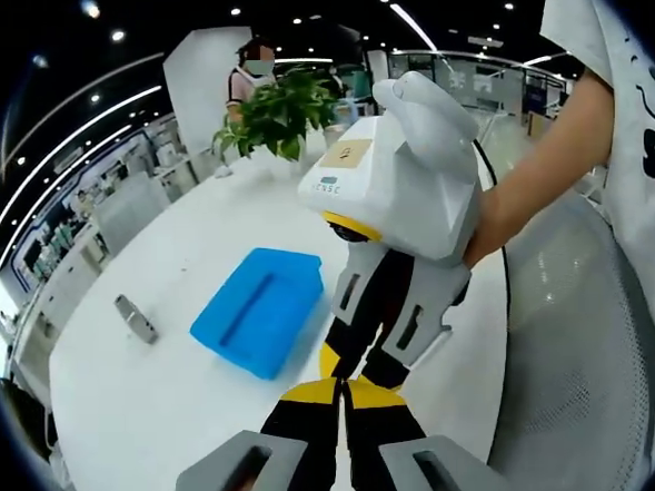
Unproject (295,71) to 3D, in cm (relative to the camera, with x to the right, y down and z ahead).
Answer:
(-10.0, -49.7, 53.5)

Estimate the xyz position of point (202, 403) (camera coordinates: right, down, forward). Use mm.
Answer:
(-164, 196, 219)

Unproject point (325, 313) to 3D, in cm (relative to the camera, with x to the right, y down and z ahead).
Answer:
(-0.3, 8.9, 29.9)

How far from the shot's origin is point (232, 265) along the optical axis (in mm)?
421

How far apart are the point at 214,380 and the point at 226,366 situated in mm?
27

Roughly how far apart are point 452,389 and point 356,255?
17.8 centimetres

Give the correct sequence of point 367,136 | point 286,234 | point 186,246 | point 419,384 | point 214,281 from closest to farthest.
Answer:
1. point 367,136
2. point 419,384
3. point 214,281
4. point 286,234
5. point 186,246

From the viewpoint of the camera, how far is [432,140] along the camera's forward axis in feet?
0.218

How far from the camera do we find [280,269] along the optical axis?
0.359 metres

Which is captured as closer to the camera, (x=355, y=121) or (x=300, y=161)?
(x=355, y=121)

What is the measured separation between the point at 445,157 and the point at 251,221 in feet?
1.714

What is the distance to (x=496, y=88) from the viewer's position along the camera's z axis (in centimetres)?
332.0

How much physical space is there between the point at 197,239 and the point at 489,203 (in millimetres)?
601

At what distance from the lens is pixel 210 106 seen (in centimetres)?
215.3

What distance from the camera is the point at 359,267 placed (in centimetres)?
15.5

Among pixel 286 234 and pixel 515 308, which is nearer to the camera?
pixel 515 308

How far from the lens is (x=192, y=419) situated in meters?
0.201

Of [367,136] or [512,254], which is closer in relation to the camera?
[367,136]

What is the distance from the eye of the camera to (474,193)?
3.49 inches

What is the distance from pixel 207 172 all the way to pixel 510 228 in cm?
335.1

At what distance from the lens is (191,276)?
1.398 feet

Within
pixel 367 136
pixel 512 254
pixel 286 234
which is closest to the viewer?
pixel 367 136
